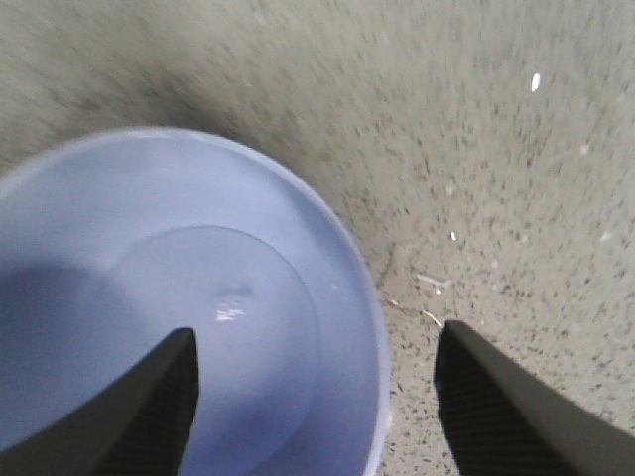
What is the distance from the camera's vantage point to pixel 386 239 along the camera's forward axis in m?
0.22

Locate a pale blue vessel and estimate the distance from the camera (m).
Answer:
(149, 327), 0.208 m

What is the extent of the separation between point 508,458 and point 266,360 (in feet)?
0.44

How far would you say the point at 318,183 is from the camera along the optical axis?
0.731 ft

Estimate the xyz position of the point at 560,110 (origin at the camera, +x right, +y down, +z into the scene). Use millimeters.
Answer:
(108, -53, 221)

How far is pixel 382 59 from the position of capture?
9.14 inches

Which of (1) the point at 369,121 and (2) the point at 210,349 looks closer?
(2) the point at 210,349

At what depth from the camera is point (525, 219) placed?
0.21m

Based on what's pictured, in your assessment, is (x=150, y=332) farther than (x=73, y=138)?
No

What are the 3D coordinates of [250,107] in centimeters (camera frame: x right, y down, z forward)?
(-3.4, -5.7, 23.2)

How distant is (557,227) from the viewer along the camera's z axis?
212 mm

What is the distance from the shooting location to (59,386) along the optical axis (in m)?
0.20

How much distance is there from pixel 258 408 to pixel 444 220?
4.42 inches

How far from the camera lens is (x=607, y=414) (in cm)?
19.9

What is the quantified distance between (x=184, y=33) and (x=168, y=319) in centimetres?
14.0

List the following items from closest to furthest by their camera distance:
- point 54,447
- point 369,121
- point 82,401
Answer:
1. point 54,447
2. point 82,401
3. point 369,121

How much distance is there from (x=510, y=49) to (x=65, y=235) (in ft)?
0.68

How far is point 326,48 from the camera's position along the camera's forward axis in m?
0.23

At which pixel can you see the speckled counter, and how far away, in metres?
(476,149), 0.220 metres
